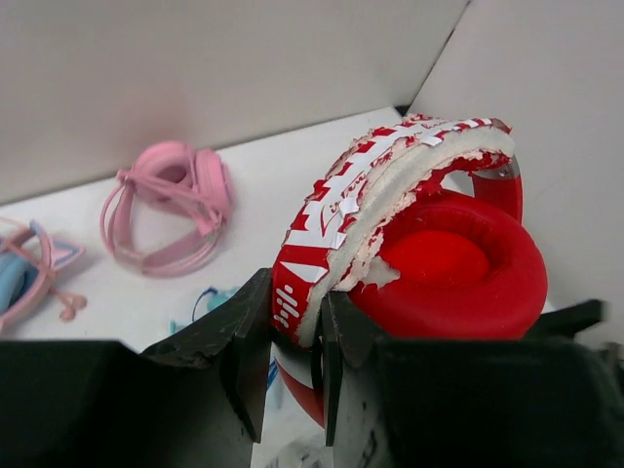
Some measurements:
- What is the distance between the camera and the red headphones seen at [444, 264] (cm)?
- It's roughly 13.4 centimeters from the lens.
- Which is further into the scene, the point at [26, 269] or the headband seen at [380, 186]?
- The point at [26, 269] is further.
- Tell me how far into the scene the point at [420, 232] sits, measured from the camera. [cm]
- About 14.1 centimeters from the camera.
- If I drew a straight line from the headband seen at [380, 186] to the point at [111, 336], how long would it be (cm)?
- My estimate is 52.8 centimeters.
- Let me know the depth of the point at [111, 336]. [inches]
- Estimated at 20.5 inches.
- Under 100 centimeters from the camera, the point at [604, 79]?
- yes
